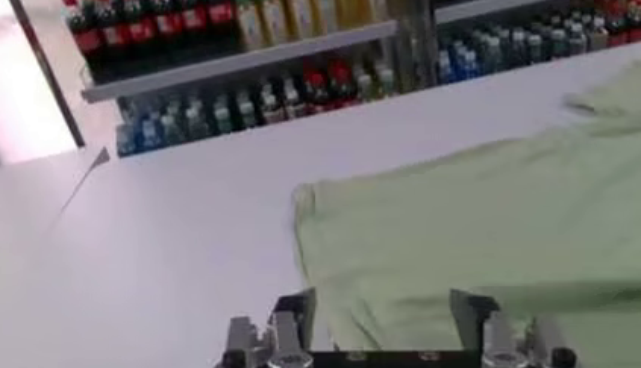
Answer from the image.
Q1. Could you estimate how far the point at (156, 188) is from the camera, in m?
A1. 0.592 meters

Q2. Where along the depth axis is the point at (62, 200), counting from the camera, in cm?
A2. 60.7 centimeters

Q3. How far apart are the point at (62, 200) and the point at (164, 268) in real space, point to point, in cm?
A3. 23.2 centimeters

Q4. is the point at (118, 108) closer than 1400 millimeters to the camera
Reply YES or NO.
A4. NO

